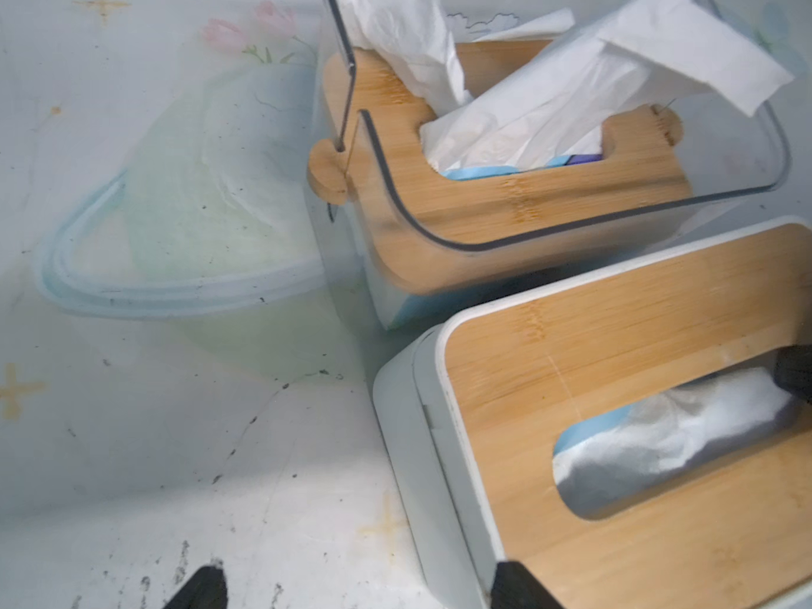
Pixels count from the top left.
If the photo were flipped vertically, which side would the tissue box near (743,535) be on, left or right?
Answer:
right
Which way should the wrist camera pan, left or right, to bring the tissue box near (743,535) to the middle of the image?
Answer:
right
